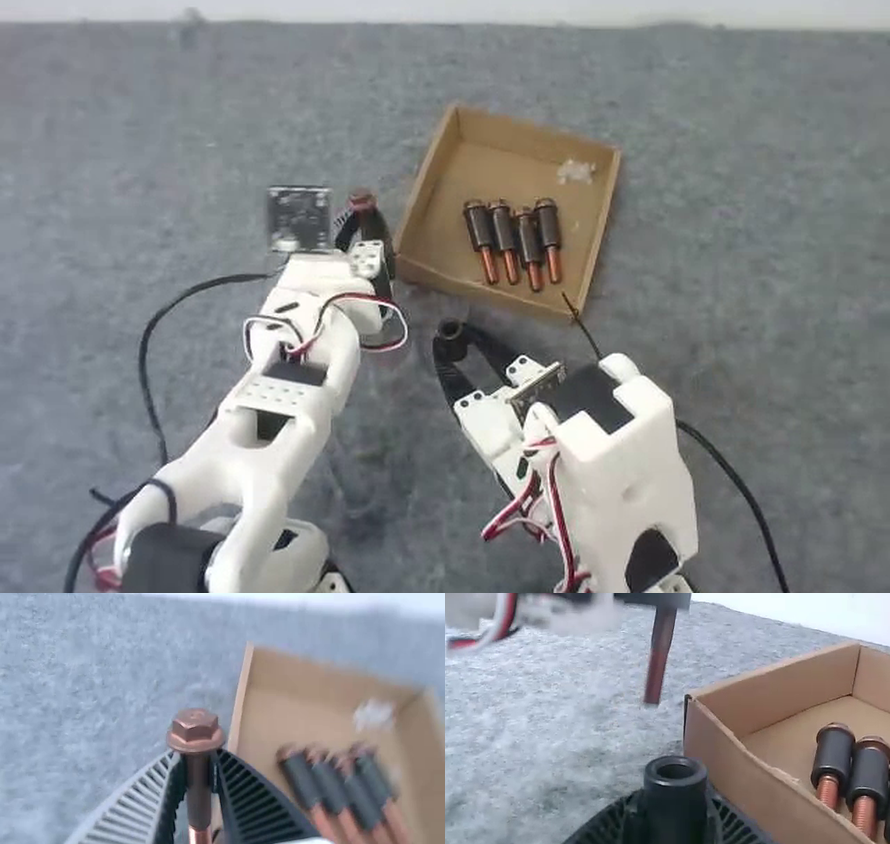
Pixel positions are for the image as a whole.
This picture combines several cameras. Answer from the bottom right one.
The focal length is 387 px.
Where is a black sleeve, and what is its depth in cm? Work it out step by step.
Pixel: (672, 817)
Edges: (648, 819), (706, 819)
Span in pixels = 706 - 648 = 58 px
Physical span ≈ 1.7 cm
Distance from the camera = focal length * physical span / span in pixels = 387 * 1.7 / 58 = 11.3 cm
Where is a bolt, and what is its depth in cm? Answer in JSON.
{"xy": [664, 635], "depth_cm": 17.5}
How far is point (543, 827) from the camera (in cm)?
17.4
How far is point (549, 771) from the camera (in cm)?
20.6
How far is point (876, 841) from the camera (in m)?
0.17
